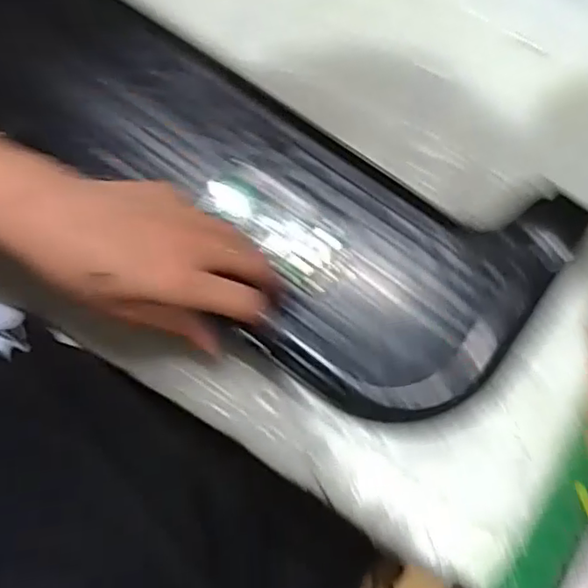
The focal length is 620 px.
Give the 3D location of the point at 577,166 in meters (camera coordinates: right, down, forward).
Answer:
(0.194, -0.087, 0.403)

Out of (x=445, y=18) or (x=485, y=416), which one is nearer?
(x=485, y=416)

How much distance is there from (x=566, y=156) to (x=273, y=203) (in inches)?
8.02

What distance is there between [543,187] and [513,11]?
0.158 metres

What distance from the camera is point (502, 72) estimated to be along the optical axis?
43.1 centimetres

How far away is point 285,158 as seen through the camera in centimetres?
40.8

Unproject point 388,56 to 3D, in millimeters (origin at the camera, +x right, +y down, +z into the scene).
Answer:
(69, -174, 435)

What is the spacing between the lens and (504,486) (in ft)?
1.228

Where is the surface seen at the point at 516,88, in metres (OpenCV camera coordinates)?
(0.161, -0.149, 0.426)

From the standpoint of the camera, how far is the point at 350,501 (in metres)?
0.376

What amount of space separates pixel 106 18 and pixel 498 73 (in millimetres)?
285

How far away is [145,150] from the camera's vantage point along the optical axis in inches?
17.09

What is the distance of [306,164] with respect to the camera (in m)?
0.404

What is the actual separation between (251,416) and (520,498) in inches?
6.72

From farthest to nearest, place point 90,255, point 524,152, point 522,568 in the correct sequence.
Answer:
point 524,152
point 522,568
point 90,255

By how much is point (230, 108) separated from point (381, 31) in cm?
12.9

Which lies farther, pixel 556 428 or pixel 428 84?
pixel 428 84

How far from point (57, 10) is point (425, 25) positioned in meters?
0.267

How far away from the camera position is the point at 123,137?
43.5 cm

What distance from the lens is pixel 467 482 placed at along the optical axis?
37.4cm

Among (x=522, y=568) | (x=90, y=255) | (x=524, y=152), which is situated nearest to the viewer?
(x=90, y=255)

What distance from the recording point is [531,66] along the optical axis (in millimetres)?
430

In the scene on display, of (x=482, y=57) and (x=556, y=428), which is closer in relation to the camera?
(x=556, y=428)
